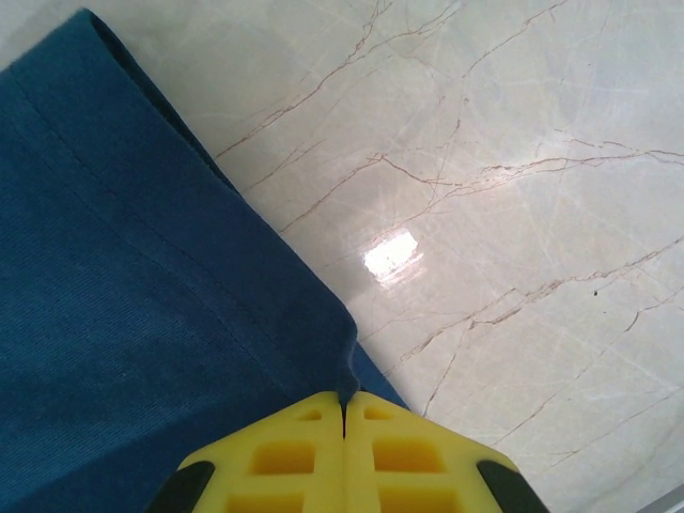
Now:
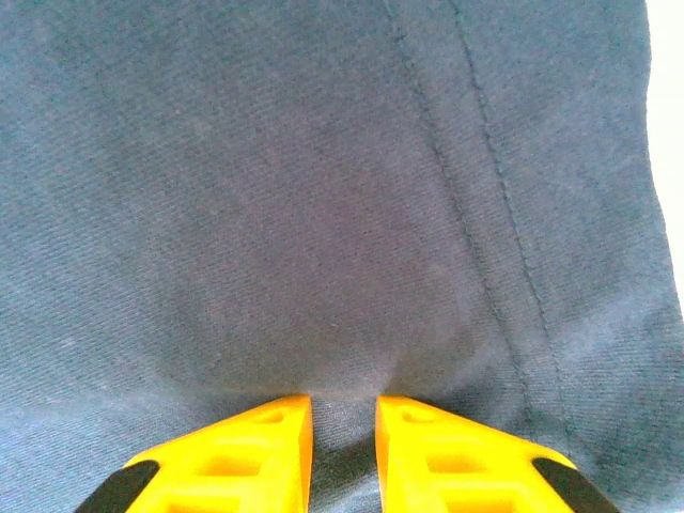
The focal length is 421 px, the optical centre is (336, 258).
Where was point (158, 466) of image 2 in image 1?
on the gripper
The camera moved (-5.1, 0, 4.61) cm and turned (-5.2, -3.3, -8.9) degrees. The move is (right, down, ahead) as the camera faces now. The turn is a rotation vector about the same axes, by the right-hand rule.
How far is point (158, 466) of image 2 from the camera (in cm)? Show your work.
Match in image 1: it moves with the camera, so can't triangulate
Depth by eye ~ 6.2 cm
